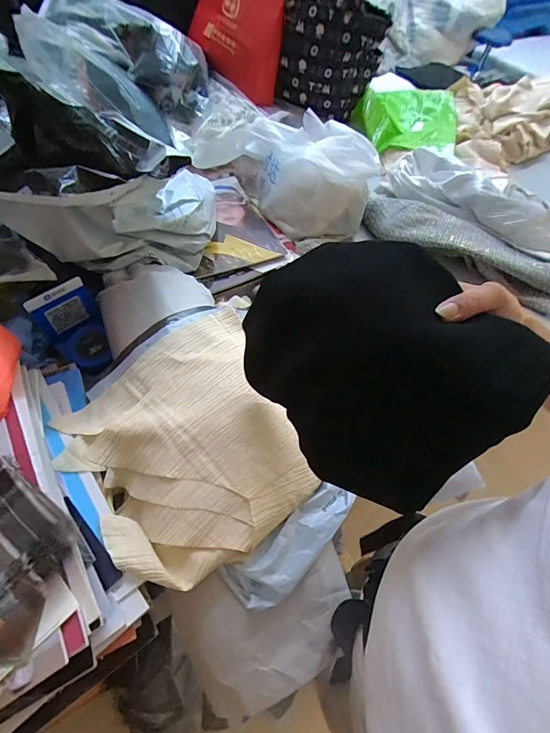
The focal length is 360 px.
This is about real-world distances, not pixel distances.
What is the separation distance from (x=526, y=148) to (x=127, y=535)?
1.520m

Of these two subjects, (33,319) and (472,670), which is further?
(33,319)

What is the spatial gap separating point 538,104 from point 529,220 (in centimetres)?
82.3

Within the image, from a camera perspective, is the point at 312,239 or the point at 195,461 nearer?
the point at 195,461

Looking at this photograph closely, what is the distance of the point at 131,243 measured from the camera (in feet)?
2.154

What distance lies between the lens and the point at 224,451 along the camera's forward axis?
0.471 m

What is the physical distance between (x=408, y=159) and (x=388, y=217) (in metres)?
0.179

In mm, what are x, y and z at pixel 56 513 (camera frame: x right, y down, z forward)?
(-216, 145, 356)

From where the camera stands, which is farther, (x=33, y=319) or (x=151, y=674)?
(x=151, y=674)

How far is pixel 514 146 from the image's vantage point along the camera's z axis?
1131mm

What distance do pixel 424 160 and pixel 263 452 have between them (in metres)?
0.890

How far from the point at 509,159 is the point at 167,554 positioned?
1449 millimetres

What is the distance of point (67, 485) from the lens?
457 millimetres

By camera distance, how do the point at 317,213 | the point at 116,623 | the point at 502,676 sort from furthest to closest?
1. the point at 317,213
2. the point at 116,623
3. the point at 502,676

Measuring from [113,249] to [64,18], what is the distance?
29.71 inches

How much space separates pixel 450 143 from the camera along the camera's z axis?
1102mm

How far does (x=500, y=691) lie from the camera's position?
186 millimetres

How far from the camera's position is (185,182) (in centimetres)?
74.9

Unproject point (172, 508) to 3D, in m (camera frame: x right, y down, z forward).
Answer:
(-0.127, 0.176, 0.446)

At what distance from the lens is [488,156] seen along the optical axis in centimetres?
114.2

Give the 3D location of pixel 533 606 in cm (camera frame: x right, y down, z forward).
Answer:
(14.4, 13.3, 20.0)

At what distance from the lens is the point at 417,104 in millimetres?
1219

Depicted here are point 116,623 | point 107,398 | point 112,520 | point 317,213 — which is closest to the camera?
point 116,623
